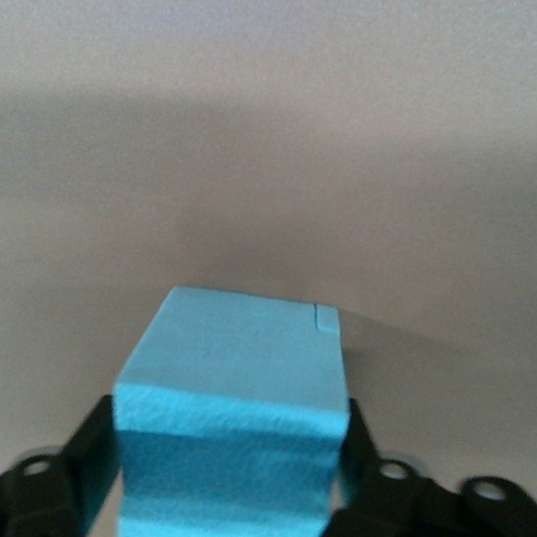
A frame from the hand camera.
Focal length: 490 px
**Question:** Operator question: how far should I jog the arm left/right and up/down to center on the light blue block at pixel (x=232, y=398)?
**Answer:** 0.004 metres to the right, 0.031 metres up.

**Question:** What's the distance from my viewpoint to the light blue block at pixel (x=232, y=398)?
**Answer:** About 0.117 metres.

